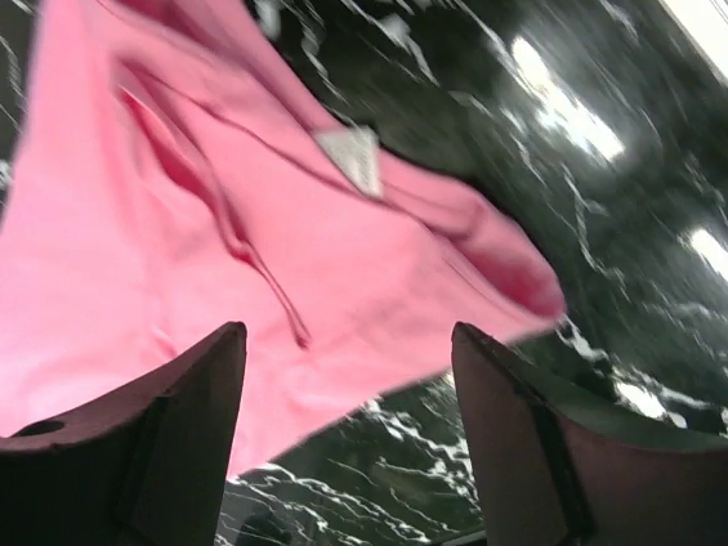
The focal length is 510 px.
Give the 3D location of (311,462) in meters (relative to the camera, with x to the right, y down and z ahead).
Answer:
(-0.043, 0.153, 0.405)

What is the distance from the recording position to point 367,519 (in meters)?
0.46

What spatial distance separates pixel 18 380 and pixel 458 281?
34.5cm

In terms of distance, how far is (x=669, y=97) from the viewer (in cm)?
19.1

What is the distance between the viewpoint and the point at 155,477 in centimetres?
8.2

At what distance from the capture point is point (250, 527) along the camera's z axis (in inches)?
19.99

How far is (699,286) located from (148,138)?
0.867 ft

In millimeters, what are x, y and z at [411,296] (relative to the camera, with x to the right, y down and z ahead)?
(24, 12, 260)

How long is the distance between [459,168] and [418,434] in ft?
0.69

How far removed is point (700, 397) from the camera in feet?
0.96

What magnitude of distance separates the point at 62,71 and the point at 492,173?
19.0 cm

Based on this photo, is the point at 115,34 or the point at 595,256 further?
the point at 595,256

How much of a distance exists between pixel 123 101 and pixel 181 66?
3.1cm

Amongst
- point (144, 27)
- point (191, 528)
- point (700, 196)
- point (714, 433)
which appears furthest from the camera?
point (714, 433)

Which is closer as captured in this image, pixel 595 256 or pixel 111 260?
pixel 595 256

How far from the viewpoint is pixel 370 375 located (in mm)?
306

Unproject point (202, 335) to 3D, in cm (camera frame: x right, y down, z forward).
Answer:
(-9.7, 3.7, 30.0)

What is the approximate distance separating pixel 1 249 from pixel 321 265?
0.635 ft

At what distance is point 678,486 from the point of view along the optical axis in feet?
0.16

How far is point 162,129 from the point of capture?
0.686ft

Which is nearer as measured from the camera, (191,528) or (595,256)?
(191,528)

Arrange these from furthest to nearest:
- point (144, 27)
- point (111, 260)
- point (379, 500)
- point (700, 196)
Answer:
point (379, 500) → point (111, 260) → point (700, 196) → point (144, 27)

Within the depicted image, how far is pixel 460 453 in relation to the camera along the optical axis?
367 mm
